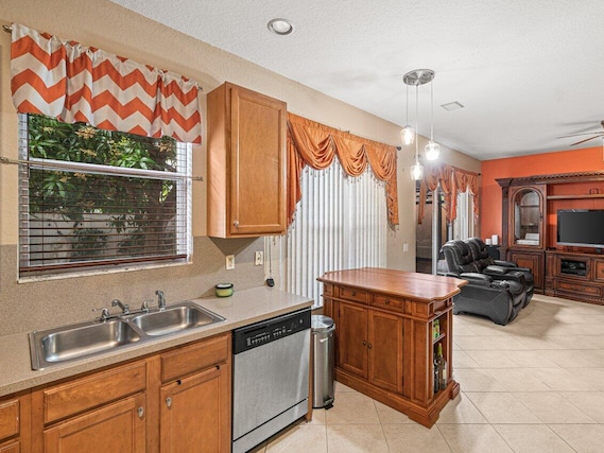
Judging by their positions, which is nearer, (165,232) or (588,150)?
(165,232)

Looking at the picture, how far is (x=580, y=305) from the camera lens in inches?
203

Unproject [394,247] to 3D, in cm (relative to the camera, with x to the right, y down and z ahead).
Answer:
(127, 29, 428)

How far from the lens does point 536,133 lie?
474cm

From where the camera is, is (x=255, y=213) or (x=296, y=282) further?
(x=296, y=282)

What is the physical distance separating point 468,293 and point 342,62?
3638 millimetres

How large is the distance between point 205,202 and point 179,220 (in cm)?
22

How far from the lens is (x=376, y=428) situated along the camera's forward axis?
7.38ft

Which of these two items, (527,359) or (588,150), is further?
(588,150)

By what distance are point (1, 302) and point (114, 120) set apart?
115cm

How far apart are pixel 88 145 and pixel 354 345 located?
2.44 m

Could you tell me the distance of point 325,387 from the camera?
2492 millimetres

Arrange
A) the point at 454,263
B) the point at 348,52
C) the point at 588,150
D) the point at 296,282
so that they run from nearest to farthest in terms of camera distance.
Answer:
the point at 348,52
the point at 296,282
the point at 454,263
the point at 588,150

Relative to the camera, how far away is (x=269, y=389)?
2061mm

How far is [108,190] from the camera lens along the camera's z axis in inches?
82.1

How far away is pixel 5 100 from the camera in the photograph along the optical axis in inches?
67.9

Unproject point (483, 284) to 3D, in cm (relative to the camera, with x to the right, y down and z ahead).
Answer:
(255, 82, 434)

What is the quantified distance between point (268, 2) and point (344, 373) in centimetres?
289

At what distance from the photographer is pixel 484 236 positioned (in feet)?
22.5

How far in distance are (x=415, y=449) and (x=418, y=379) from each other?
433 mm

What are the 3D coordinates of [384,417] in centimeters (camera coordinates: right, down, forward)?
(63, 144, 236)

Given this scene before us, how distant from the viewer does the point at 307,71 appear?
9.38 ft

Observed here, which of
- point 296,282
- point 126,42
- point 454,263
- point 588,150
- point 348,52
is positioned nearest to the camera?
point 126,42
